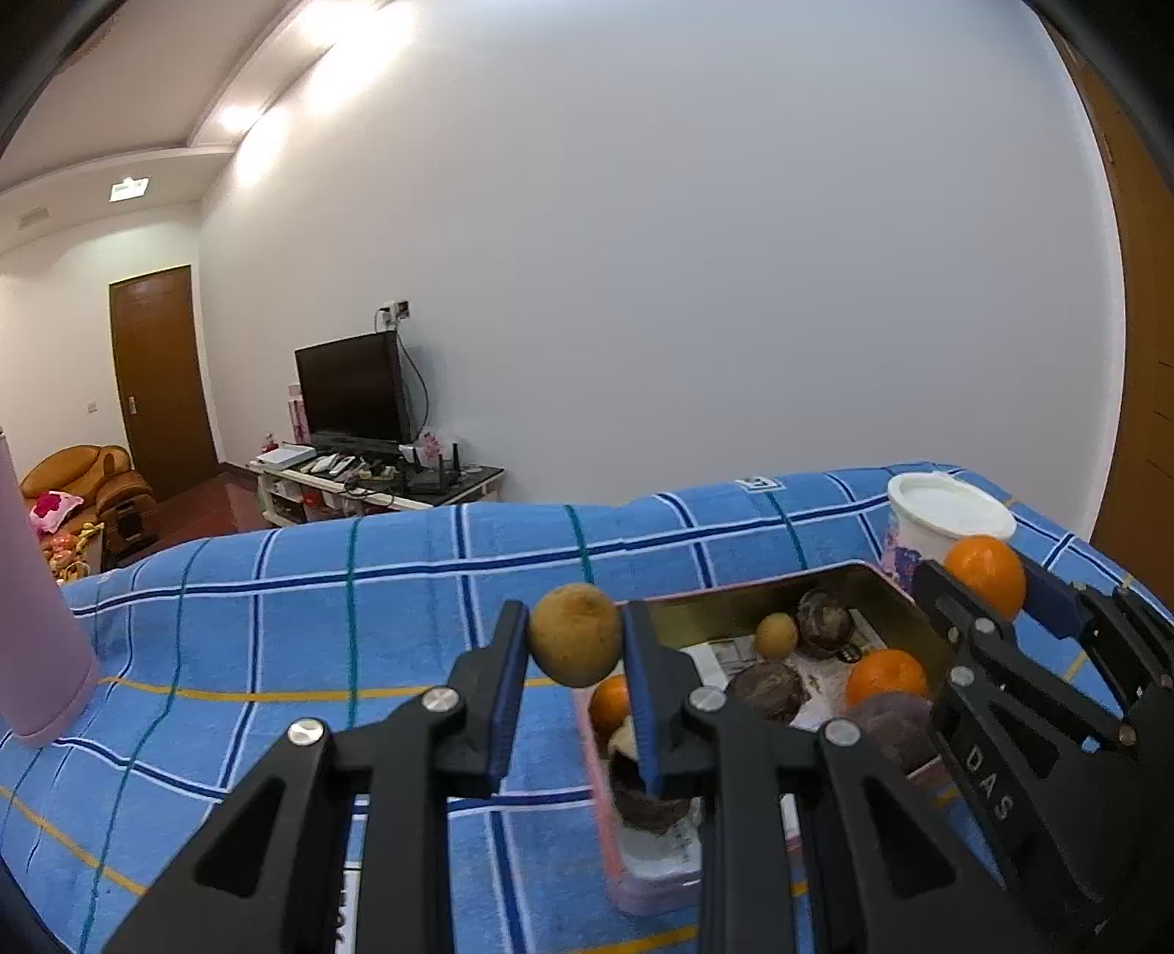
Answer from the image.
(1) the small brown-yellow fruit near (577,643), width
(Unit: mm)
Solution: 23 millimetres
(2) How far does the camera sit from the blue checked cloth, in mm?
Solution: 252 millimetres
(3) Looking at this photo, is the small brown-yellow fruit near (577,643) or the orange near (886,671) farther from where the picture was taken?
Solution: the orange
